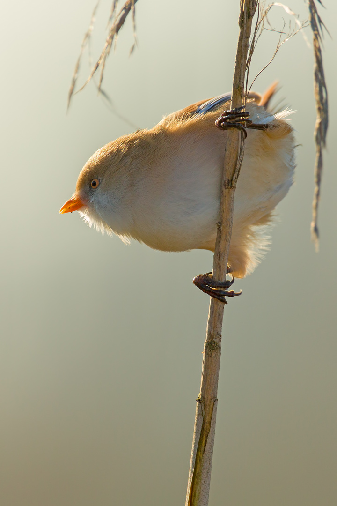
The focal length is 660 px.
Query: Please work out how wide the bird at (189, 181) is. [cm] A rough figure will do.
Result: 6
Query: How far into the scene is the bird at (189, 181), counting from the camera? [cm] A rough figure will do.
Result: 19
